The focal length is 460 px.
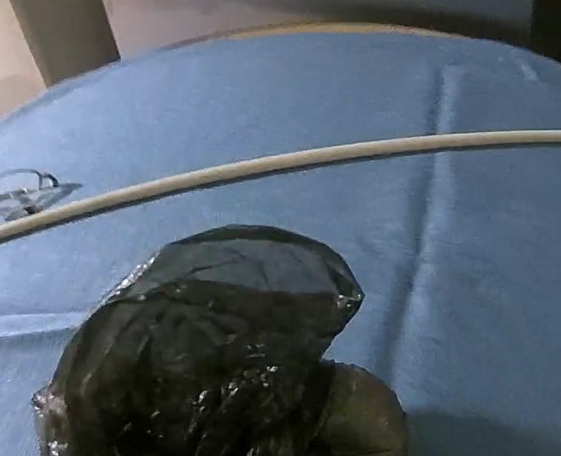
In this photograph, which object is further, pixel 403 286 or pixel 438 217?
pixel 438 217

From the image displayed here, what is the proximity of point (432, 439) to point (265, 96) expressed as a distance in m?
0.272

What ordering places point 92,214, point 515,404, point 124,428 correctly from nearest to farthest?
1. point 124,428
2. point 515,404
3. point 92,214

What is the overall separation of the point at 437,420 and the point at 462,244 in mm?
95

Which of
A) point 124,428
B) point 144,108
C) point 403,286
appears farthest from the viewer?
point 144,108

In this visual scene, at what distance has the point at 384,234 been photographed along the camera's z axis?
22.3 cm

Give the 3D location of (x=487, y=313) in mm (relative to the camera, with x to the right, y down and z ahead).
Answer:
(91, 33, 184)

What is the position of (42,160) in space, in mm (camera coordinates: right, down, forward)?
(-181, -60, 322)

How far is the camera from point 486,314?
184 millimetres

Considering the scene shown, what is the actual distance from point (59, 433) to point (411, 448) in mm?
117

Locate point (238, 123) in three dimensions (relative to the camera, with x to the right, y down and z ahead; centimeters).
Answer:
(-2.8, -7.4, 31.7)

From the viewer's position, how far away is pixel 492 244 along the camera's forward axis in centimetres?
21.4

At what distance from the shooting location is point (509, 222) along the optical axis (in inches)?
8.86

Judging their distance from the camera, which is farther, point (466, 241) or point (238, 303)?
point (466, 241)

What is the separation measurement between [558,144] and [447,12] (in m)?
0.284

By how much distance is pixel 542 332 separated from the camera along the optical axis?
17.4 cm

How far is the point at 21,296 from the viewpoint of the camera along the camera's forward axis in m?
0.216

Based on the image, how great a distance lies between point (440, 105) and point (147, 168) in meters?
0.212

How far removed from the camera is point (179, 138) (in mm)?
311

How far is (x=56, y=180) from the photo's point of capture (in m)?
0.292

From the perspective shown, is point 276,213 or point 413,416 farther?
point 276,213

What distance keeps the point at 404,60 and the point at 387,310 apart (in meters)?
0.278

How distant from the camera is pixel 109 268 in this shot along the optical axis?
0.223 m
